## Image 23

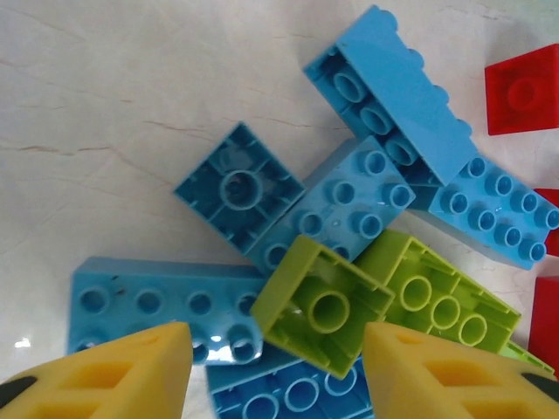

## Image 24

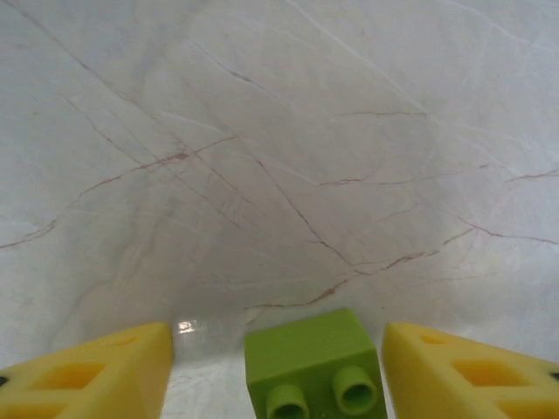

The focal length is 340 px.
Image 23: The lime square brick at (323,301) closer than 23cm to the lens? Yes.
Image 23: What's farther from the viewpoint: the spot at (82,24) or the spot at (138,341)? The spot at (82,24).
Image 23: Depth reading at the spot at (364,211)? About 12.6cm.
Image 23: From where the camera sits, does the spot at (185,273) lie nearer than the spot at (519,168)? Yes.
